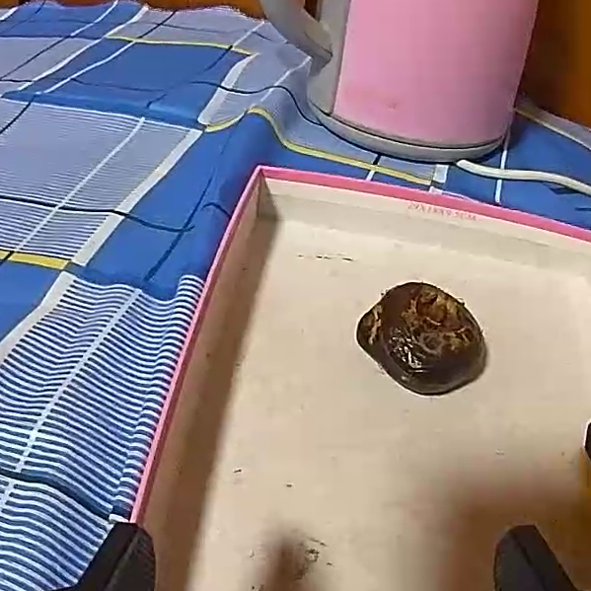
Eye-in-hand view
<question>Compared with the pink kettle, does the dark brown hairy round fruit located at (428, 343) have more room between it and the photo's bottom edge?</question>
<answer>no</answer>
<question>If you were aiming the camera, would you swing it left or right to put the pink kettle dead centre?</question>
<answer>right</answer>
